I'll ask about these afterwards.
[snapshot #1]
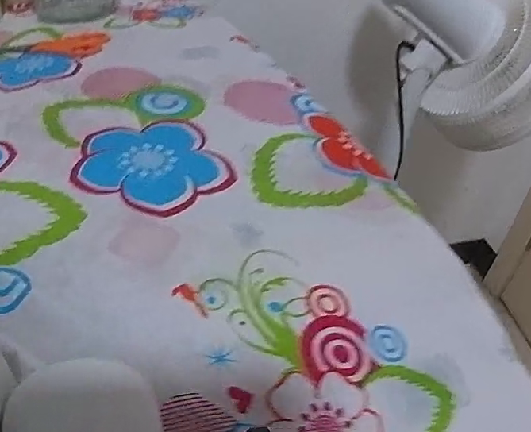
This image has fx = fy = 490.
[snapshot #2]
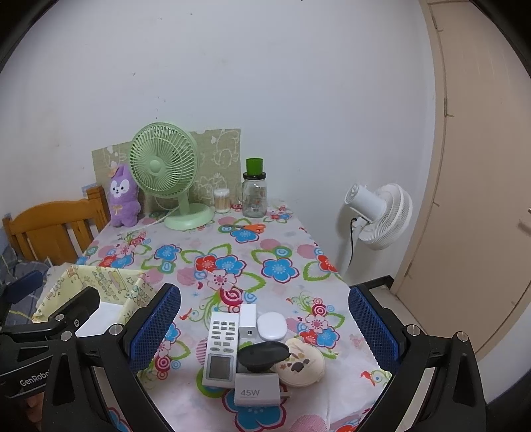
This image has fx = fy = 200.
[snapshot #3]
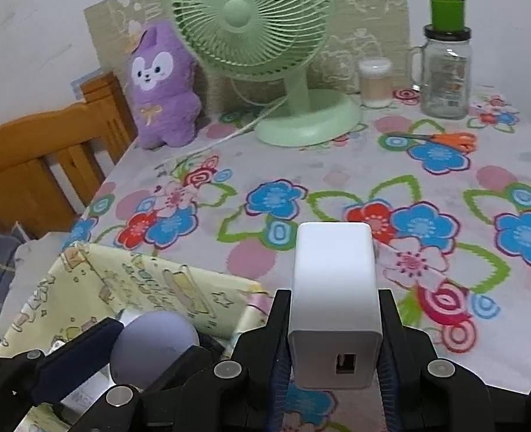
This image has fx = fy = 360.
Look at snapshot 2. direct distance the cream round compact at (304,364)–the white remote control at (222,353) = 0.12 metres
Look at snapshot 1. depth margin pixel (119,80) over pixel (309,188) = 0.08 metres
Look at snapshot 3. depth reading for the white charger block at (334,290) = 0.10 metres
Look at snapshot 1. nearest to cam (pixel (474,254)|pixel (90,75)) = Pixel (90,75)
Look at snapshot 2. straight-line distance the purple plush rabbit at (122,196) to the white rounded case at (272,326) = 0.62 metres
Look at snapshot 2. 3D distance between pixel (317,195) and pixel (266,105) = 0.43 metres
